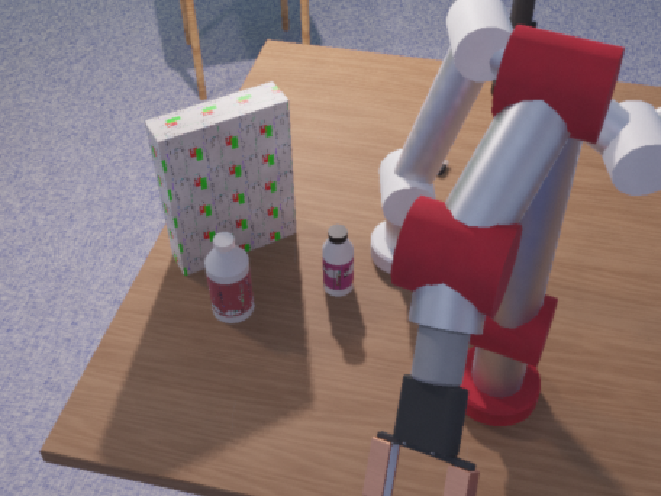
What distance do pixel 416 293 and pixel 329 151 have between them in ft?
2.682

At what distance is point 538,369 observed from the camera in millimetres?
1201

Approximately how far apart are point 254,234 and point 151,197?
4.078ft

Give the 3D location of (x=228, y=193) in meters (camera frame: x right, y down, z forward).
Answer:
(-0.159, -0.085, 1.270)

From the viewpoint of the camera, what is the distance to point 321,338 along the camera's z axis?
4.091 feet

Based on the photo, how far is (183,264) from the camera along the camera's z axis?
4.335ft

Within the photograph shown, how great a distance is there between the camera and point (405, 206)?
123.2cm

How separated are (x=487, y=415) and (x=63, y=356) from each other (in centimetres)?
133.0

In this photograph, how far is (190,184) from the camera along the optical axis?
1.221 metres

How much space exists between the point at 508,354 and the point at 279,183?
474 mm

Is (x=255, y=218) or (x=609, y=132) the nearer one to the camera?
(x=609, y=132)

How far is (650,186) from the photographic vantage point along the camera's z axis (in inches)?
39.83

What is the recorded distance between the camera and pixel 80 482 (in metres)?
1.854

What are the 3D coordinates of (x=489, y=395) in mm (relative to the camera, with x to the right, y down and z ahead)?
(218, 202, 1128)

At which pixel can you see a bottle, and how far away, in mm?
(229,280), 1202 mm

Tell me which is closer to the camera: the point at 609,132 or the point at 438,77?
the point at 609,132

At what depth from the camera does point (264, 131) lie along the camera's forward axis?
1225 mm

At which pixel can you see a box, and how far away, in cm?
(225, 173), 124.0 cm
